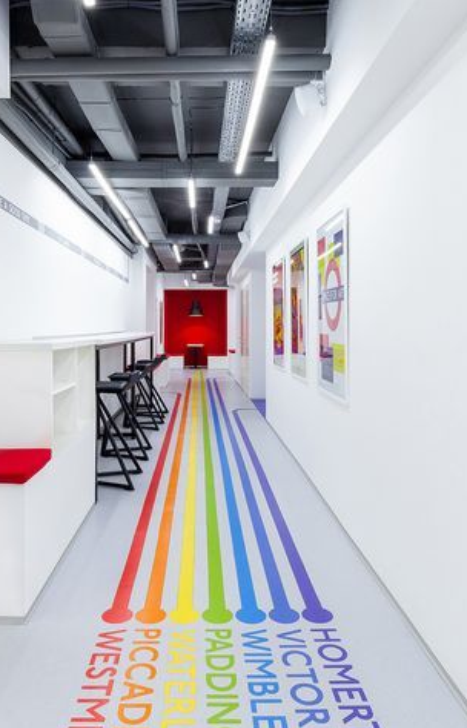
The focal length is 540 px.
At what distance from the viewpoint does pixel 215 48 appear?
383 centimetres

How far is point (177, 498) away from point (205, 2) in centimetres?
392

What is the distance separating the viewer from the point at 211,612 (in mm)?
2939

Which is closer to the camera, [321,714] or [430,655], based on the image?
[321,714]

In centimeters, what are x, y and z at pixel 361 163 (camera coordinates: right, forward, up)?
(87, 369, 138)

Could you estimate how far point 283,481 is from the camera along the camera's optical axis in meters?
5.41

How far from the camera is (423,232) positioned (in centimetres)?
267

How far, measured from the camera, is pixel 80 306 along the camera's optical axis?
23.5ft

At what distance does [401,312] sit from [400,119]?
3.51ft

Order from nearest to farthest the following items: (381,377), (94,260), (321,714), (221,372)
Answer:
(321,714) → (381,377) → (94,260) → (221,372)

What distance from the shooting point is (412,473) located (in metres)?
2.82

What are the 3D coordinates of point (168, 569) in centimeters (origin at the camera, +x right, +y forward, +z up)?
(-42, 344, -129)

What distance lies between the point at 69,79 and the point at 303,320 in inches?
126

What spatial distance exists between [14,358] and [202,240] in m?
8.50

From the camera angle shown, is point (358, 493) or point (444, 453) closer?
point (444, 453)

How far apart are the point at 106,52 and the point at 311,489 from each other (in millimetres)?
4011

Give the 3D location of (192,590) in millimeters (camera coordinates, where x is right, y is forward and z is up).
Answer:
(-244, 3173, -1308)

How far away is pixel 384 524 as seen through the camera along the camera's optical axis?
3.22 m

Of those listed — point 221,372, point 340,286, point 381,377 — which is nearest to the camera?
point 381,377

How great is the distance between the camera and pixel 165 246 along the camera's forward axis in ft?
42.1

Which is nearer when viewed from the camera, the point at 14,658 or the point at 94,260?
the point at 14,658

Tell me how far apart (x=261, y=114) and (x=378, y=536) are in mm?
4420

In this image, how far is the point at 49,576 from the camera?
321cm
